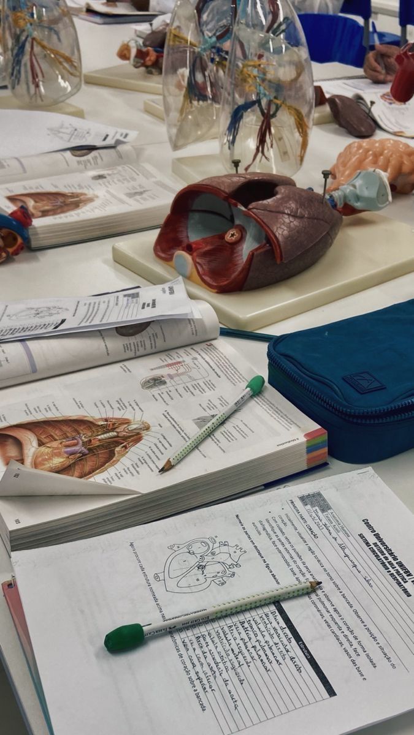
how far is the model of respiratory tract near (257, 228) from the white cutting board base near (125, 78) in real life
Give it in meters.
Approximately 0.96 m.
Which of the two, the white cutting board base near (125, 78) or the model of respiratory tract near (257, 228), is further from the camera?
The white cutting board base.
